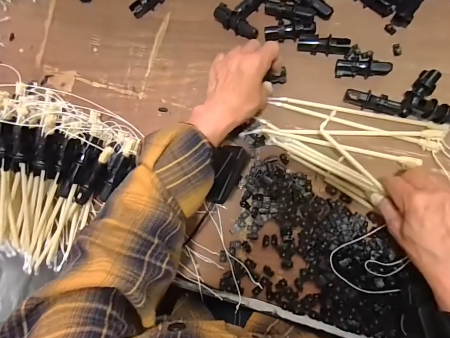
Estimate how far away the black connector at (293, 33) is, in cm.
42.6
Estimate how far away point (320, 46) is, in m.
0.409
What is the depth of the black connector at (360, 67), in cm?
41.1
